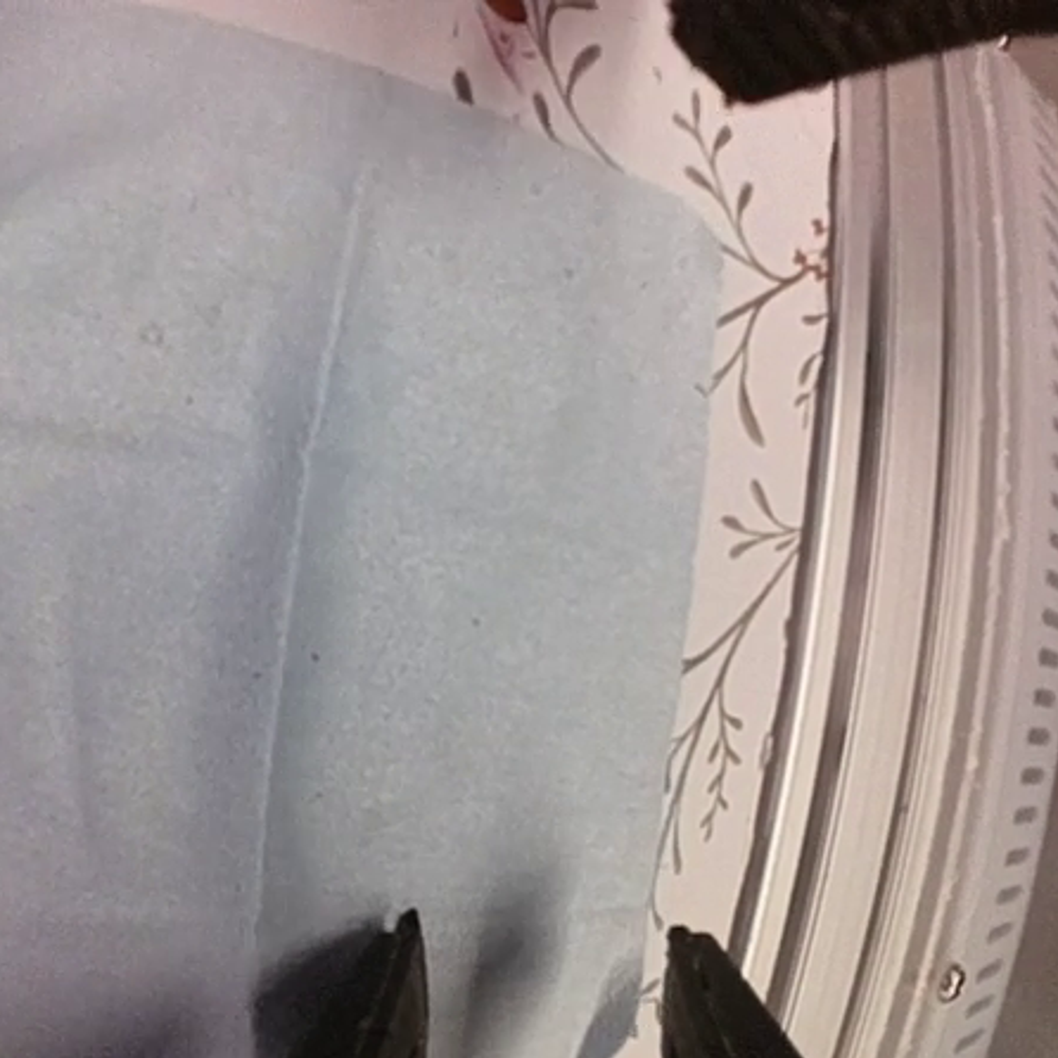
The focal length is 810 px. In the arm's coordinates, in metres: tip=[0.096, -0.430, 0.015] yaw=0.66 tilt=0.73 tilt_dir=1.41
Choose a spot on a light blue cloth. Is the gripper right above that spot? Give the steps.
Light blue cloth: pixel (250, 413)
Going straight down, the gripper lands at: (497, 935)
Offset right in the image ≈ -0.033 m
Offset up in the image ≈ 0.069 m
Image right, in the arm's axes = (cos(yaw), sin(yaw)) = (cos(0.66), sin(0.66)) = (0.790, 0.613)
Image up, in the arm's axes = (-sin(yaw), cos(yaw)) = (-0.613, 0.790)
Move = offset right × image right + offset up × image up = -0.033 × (0.790, 0.613) + 0.069 × (-0.613, 0.790) = (-0.068, 0.034) m
Goal = tip + move = (0.096, -0.430) + (-0.068, 0.034) = (0.028, -0.396) m
Distance to move = √((-0.068)² + 0.034²) = 0.076 m
Lined up (within 0.02 m)? 0.076 ≥ 0.02, so no
